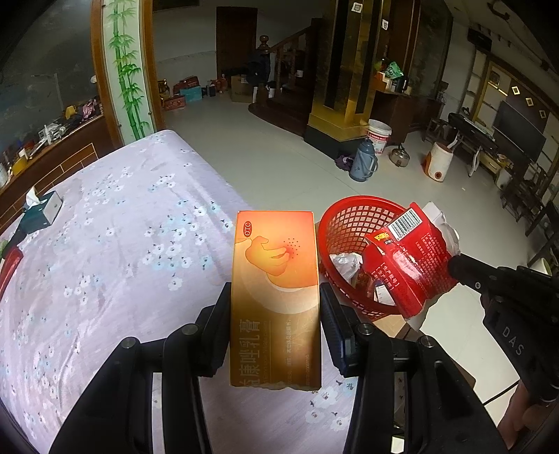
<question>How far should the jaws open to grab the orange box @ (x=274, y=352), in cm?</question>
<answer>Around 4cm across.</answer>
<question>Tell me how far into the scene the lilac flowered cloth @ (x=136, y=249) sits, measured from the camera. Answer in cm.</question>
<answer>The camera is 29cm from the lilac flowered cloth @ (x=136, y=249).</answer>
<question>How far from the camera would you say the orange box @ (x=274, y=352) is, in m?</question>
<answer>Maybe 0.09m.</answer>
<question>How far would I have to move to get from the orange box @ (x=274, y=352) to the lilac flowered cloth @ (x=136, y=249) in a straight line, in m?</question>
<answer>0.30m or so.</answer>
